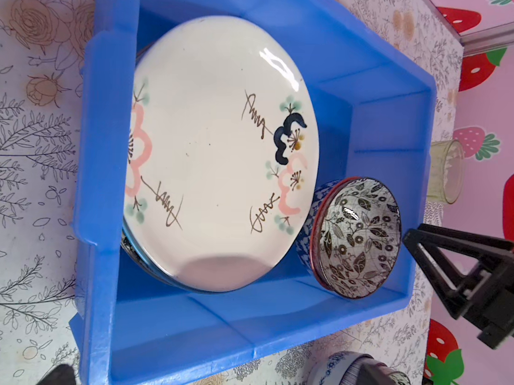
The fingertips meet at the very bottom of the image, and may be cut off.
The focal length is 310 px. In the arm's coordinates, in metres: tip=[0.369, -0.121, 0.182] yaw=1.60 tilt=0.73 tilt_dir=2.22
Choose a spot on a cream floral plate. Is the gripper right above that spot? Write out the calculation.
Cream floral plate: at (215, 143)
Where the gripper would land: (76, 264)
Error right in the image ≈ 0.099 m
Error up in the image ≈ 0.086 m
Image right, in the arm's axes = (cos(yaw), sin(yaw)) = (cos(1.60), sin(1.60)) = (-0.029, 1.000)
Image up, in the arm's axes = (-sin(yaw), cos(yaw)) = (-1.000, -0.029)
Move = error right * image right + error up * image up = 0.099 * (-0.029, 1.000) + 0.086 * (-1.000, -0.029) = (-0.089, 0.097) m
Goal = tip + move = (0.369, -0.121) + (-0.089, 0.097) = (0.280, -0.024) m
Distance to move = sqrt((-0.089)^2 + 0.097^2) = 0.132 m
Lined up (within 0.02 m)? 0.132 >= 0.02, so no
